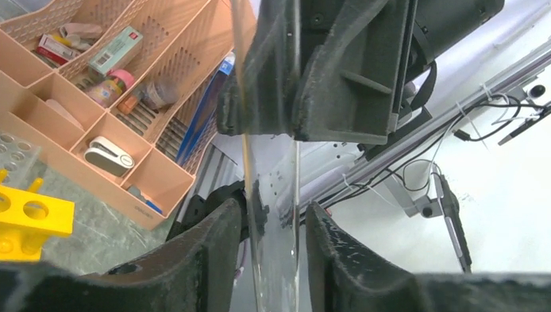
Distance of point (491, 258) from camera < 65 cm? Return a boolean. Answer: False
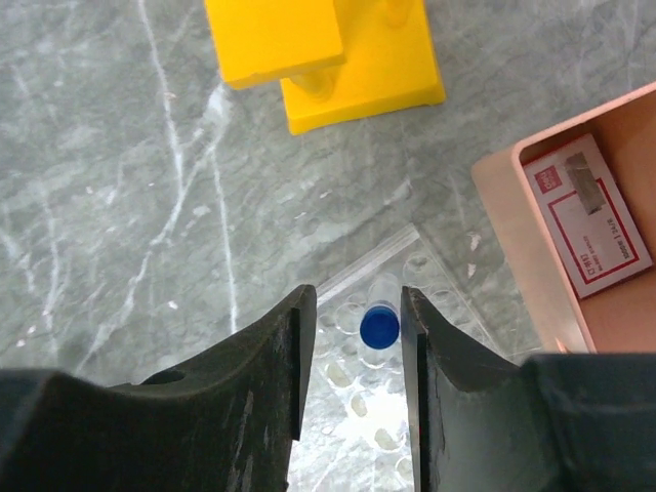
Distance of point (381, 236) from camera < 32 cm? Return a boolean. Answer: True
